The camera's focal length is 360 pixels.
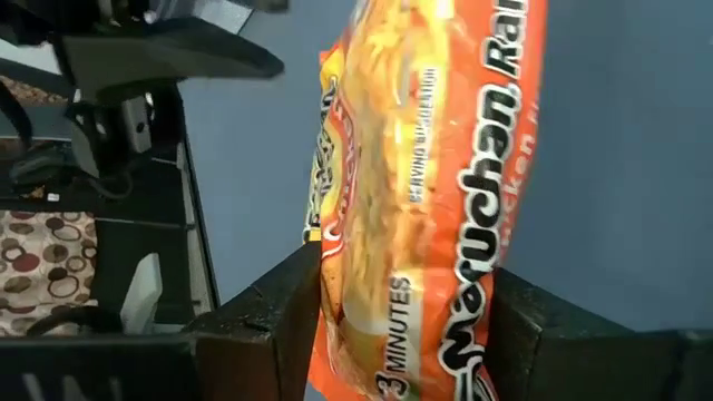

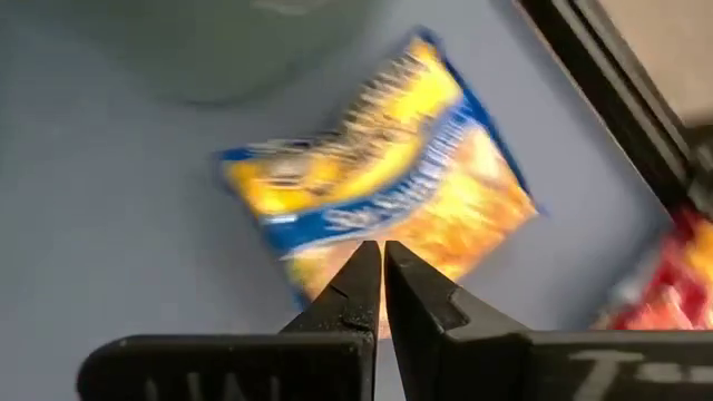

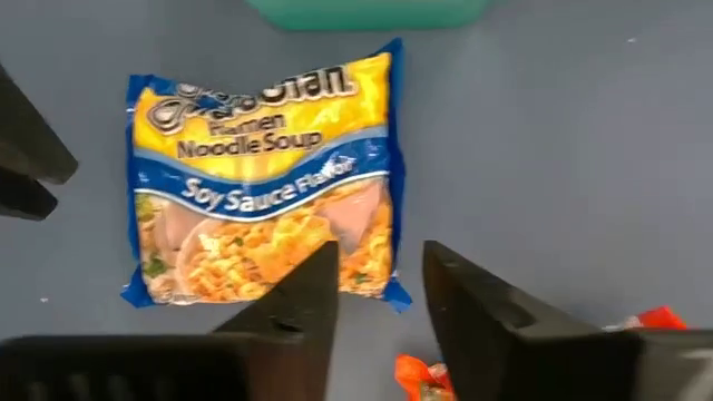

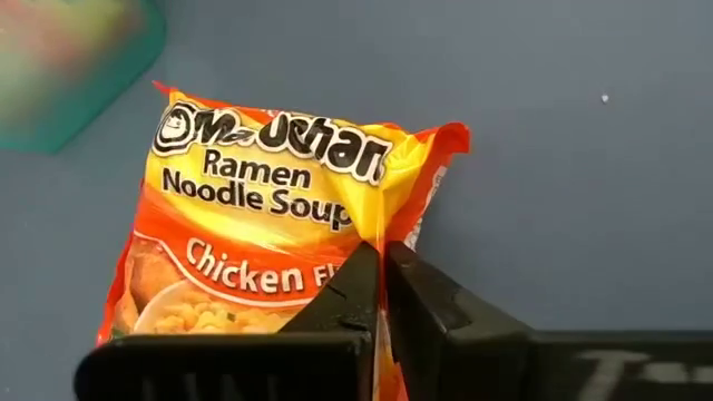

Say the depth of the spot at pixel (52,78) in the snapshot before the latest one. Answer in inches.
8.2 inches

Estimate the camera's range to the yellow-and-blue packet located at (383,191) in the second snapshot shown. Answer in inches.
6.4 inches

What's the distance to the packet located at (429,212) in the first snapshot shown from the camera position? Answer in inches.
2.7 inches

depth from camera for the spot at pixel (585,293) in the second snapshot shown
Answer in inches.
8.5 inches

